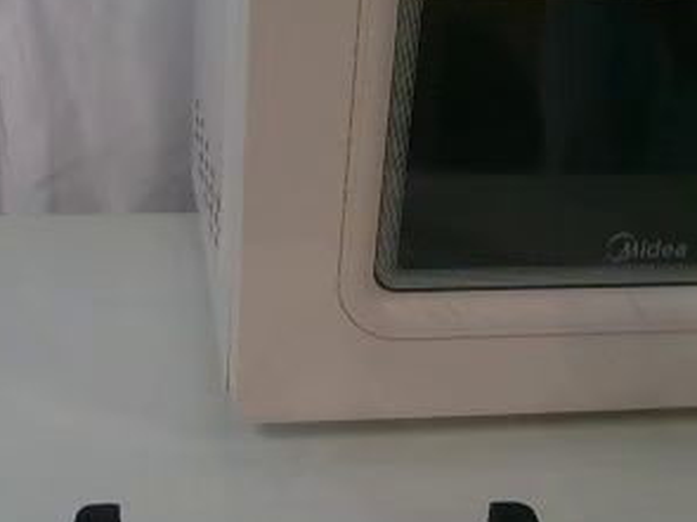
Give the pixel coordinates of the door. -> x=669, y=131
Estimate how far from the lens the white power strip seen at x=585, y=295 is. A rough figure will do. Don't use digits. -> Not in this picture.
